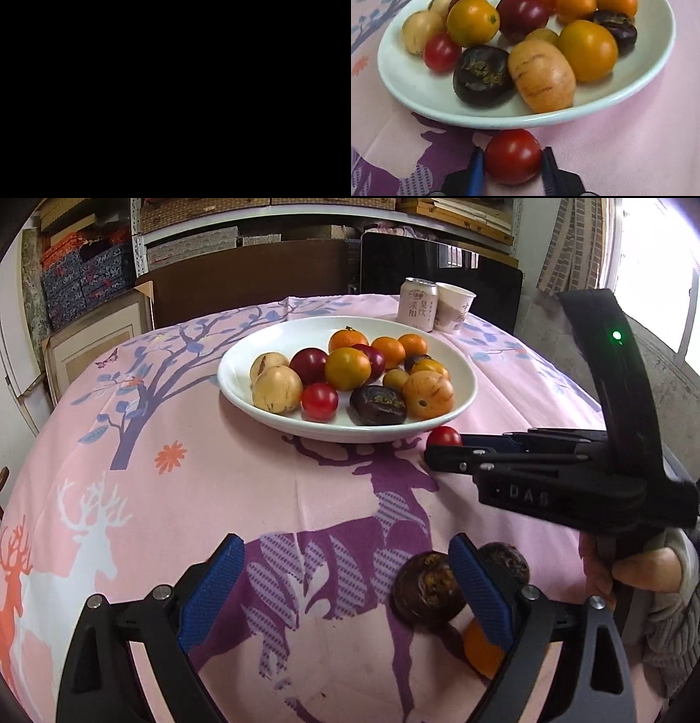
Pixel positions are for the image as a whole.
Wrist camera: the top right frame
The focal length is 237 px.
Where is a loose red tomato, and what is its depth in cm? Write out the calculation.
Position in the image: (512, 159)
Opposite edges: (484, 160), (541, 155)
Span in pixels = √((541 - 484)² + (160 - 155)²) = 57 px
Real span ≈ 2.9 cm
Depth = focal length × real span / span in pixels = 237 × 2.9 / 57 = 12.1 cm
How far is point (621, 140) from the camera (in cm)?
13.0
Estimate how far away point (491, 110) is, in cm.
14.5
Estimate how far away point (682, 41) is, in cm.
17.2
